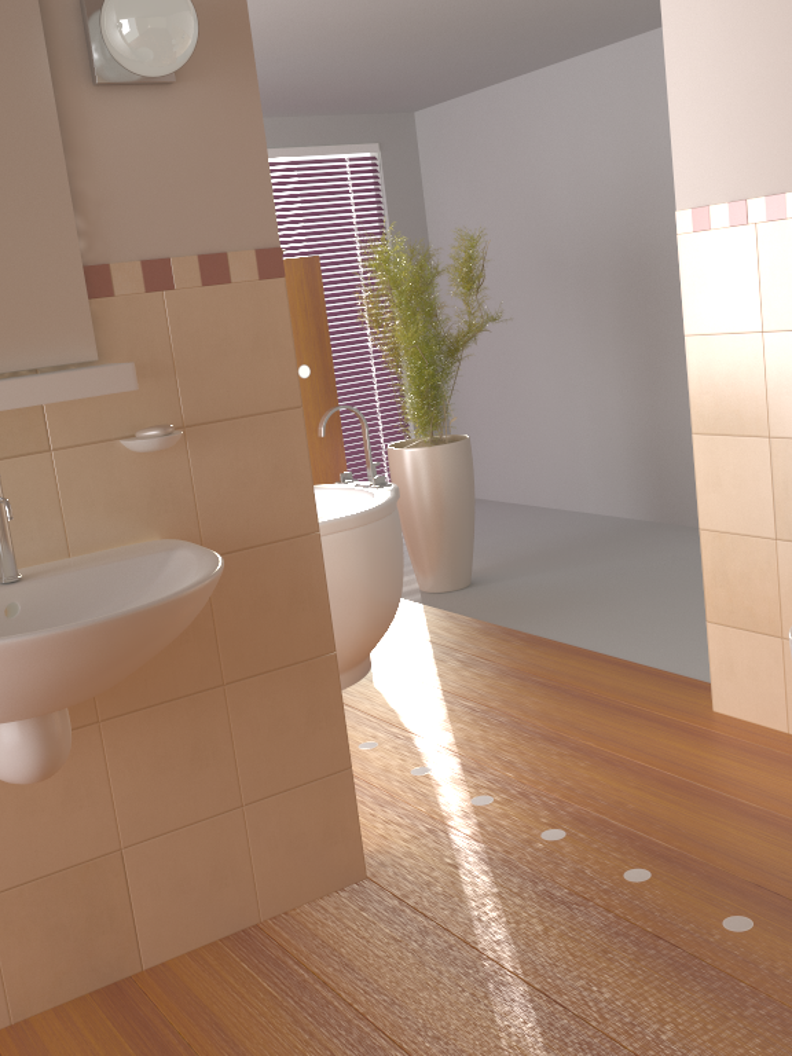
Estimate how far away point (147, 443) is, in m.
2.313
